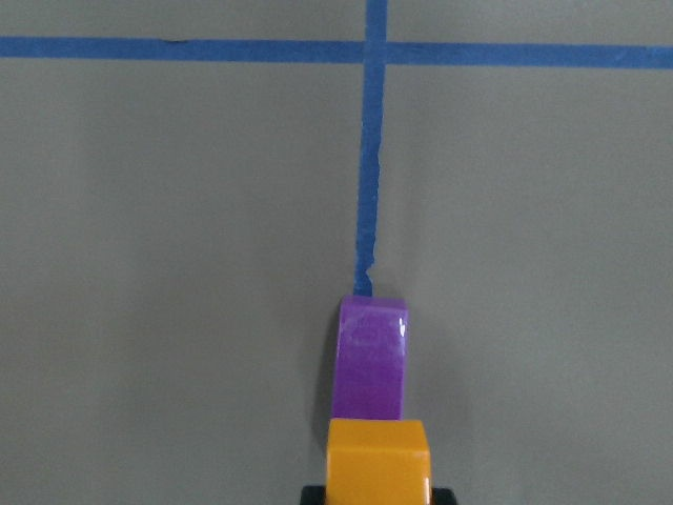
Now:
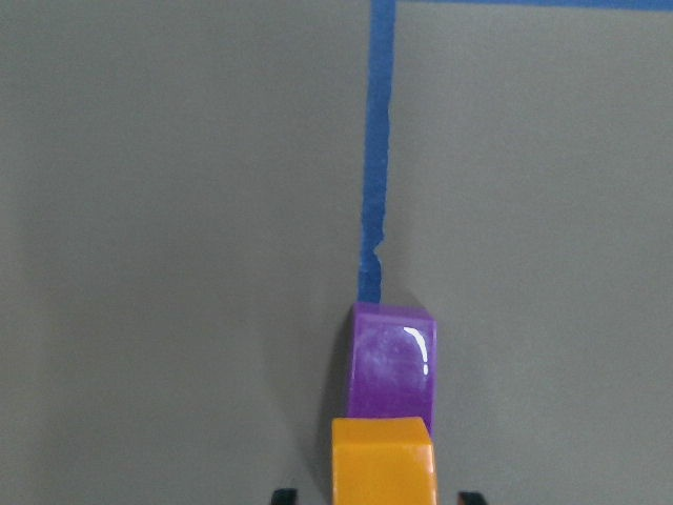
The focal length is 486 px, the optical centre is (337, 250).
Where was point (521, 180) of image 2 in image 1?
[490, 214]
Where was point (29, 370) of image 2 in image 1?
[95, 357]
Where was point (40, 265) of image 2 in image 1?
[102, 276]
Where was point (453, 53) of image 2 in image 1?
[433, 107]
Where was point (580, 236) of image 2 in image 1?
[542, 261]
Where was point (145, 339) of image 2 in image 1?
[183, 336]
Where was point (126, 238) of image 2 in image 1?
[168, 256]
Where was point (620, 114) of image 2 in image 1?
[579, 158]
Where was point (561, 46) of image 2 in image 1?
[526, 101]
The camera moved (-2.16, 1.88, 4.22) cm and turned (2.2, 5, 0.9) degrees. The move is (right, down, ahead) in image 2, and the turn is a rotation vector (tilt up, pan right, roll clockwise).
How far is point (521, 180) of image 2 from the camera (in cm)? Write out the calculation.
Match in image 1: (490, 214)
Lens distortion: small
Corrected for the turn = (490, 214) rotated by (-2.2, -5, -0.9) degrees = (444, 231)
Parallax in x = 444 - 521 = -77 px
Pixels from centre = 444 - 337 = 107 px
Depth = (focal length * move right - pixels from centre * move ahead) / parallax = (486 * (-2.16) - 107 * 4.22) / (-77) = (-1049.76 - 451.54) / (-77) = -1501.3 / (-77) = 19.5 cm
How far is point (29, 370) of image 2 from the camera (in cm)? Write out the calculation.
Match in image 1: (95, 357)
Lens distortion: small
Corrected for the turn = (95, 357) rotated by (-2.2, -5, -0.9) degrees = (39, 387)
Parallax in y = 387 - 370 = 17 px
Pixels from centre = 387 - 250 = 137 px
Depth = (focal length * move down - pixels from centre * move ahead) / parallax = (486 * 1.88 - 137 * 4.22) / 17 = (913.68 - 578.14) / 17 = 335.54 / 17 = 19.7 cm
